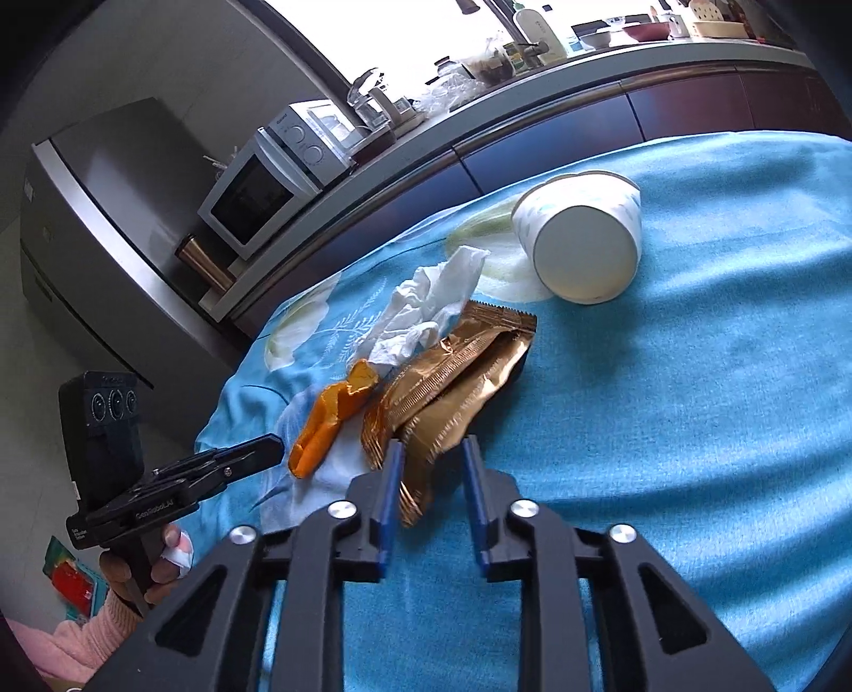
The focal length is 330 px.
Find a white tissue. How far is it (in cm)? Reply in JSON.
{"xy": [421, 309], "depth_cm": 20.6}
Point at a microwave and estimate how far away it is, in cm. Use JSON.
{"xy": [288, 162], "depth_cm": 61.5}
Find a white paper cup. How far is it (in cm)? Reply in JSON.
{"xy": [578, 224], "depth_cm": 12.0}
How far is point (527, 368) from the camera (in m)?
0.15
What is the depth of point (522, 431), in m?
0.13
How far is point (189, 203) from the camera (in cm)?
75.9
